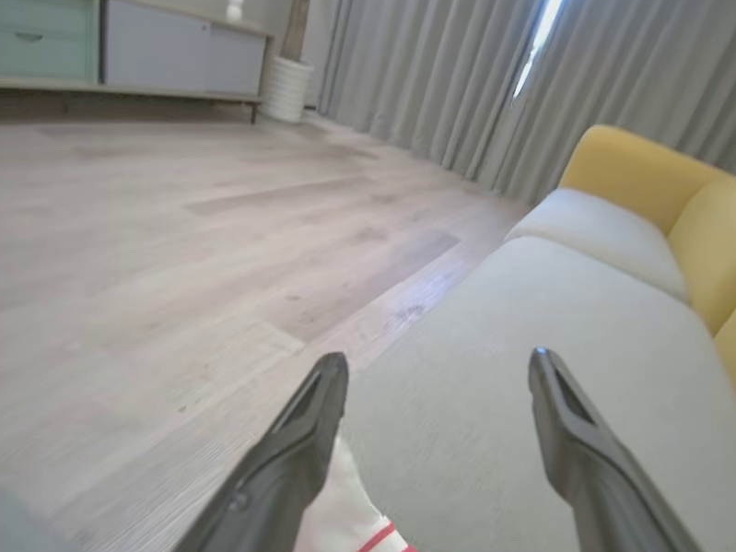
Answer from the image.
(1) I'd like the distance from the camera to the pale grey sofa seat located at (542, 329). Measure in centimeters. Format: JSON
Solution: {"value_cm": 66.2}
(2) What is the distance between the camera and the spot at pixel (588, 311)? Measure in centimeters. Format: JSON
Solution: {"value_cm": 78.3}
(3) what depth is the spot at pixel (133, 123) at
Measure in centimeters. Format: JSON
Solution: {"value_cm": 223.9}
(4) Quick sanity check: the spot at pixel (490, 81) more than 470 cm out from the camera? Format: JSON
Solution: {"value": false}
